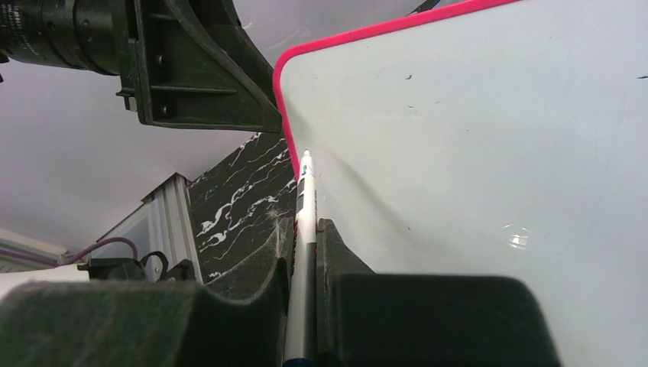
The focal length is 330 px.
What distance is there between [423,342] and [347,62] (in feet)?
0.63

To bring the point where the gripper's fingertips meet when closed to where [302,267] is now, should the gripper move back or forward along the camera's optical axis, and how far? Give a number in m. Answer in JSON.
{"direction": "back", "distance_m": 0.045}

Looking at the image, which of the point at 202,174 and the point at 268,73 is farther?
the point at 202,174

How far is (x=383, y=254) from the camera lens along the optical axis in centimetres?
24.6

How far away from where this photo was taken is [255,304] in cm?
4.4

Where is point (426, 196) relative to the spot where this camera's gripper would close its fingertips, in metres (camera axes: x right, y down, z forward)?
(0.073, -0.011, 0.062)

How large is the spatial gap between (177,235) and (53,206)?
0.809ft

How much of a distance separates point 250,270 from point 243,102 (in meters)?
0.15

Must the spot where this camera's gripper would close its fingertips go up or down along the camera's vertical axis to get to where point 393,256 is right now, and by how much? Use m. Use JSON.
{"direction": "down", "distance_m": 0.033}

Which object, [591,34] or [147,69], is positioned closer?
[591,34]

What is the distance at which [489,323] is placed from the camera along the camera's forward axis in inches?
1.25

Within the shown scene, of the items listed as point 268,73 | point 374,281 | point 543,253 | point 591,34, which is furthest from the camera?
point 268,73

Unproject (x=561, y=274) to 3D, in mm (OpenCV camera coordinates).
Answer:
(137, 51, 190)

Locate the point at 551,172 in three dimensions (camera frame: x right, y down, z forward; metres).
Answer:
(0.118, -0.008, 0.171)

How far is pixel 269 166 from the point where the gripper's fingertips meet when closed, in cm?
41.1

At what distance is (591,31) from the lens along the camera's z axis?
0.465ft

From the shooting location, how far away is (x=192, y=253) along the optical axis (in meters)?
0.53

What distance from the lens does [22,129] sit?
1.632 ft

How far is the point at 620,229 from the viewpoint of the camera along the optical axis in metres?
0.17

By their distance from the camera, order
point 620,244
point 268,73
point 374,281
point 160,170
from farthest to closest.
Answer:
point 160,170 > point 268,73 > point 620,244 > point 374,281

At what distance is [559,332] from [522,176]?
0.11 metres

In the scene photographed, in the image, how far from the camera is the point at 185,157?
641mm

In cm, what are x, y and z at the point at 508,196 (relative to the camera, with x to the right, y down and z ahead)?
(10.4, 0.5, 18.6)

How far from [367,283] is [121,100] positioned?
2.010 ft

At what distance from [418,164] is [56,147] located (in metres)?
0.60

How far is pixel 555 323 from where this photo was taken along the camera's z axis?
20.3 cm

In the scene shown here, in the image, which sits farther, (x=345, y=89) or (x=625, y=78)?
(x=345, y=89)
